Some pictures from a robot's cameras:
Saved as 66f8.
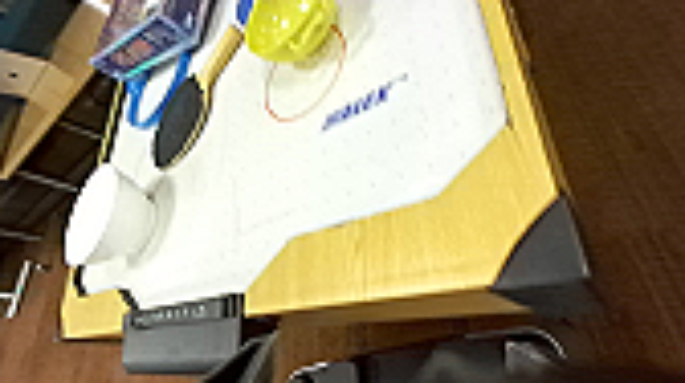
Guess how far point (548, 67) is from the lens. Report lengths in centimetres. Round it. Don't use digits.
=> One hundred three centimetres
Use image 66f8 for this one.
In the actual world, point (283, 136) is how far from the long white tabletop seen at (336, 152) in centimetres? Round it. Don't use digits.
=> Nine centimetres
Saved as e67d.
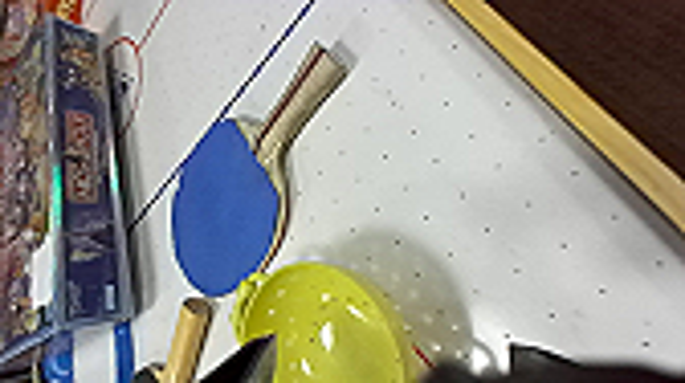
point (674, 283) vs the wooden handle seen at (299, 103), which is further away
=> The wooden handle seen at (299, 103)
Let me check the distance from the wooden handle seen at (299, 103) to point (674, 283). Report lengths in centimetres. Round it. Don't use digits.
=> Twenty-four centimetres
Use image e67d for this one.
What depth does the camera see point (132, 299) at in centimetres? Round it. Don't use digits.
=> Forty-one centimetres
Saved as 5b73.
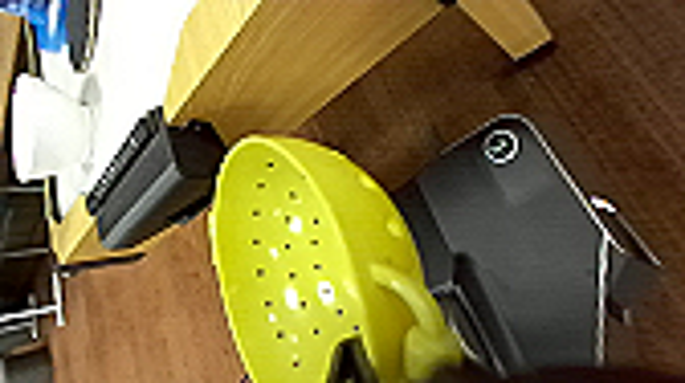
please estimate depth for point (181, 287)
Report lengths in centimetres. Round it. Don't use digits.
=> One hundred ninety-three centimetres
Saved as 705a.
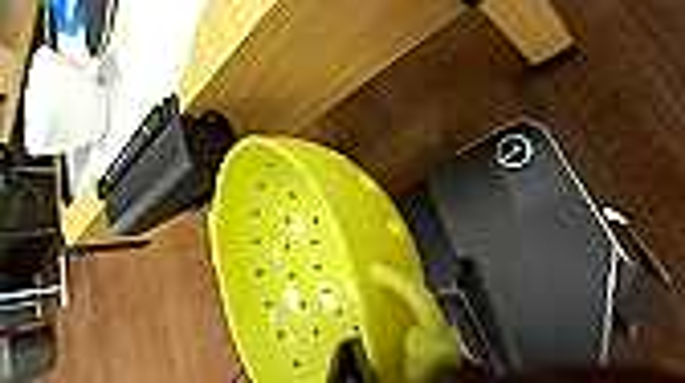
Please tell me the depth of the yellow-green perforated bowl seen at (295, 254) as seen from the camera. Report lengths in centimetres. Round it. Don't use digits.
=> Twenty-one centimetres
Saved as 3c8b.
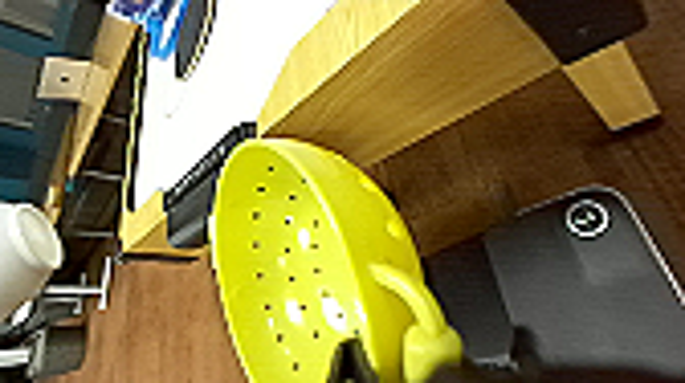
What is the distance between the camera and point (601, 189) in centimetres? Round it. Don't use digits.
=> Fifty-seven centimetres
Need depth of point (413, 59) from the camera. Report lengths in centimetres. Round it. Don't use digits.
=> Twenty-six centimetres
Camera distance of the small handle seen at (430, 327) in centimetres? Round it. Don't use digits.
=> Eleven centimetres
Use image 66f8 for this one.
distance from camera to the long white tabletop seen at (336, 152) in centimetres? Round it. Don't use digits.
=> Thirty-five centimetres
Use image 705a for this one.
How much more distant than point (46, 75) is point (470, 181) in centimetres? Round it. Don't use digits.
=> Fifteen centimetres
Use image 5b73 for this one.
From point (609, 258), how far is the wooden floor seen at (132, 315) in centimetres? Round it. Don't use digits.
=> Two hundred sixty-four centimetres
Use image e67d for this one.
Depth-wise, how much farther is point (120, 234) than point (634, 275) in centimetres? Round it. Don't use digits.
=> Twenty-six centimetres
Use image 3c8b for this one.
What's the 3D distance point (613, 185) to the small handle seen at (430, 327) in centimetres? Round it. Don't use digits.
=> Eighty-six centimetres
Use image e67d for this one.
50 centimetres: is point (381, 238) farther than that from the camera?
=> No
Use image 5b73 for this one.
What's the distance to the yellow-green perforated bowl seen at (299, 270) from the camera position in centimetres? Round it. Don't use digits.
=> Twenty-one centimetres
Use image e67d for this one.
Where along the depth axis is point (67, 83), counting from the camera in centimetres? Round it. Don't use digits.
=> Forty-six centimetres
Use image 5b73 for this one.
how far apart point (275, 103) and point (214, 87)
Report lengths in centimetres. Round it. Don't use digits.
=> Seven centimetres
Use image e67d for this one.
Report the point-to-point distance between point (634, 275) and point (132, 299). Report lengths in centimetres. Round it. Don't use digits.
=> Forty-five centimetres
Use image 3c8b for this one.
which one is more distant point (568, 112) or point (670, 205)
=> Point (568, 112)
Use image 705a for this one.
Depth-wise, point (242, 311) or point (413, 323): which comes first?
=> Point (413, 323)
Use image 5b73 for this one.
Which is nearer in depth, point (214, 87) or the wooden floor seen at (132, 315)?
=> Point (214, 87)
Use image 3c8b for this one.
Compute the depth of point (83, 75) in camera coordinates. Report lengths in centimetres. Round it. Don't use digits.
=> Two hundred ten centimetres
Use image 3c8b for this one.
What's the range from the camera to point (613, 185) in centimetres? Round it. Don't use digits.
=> Seventy-seven centimetres
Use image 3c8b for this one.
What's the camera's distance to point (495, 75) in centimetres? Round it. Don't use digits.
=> Twenty-nine centimetres
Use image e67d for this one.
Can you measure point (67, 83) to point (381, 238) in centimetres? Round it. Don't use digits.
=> Forty-six centimetres
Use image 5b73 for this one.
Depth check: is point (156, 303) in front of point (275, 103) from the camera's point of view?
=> No
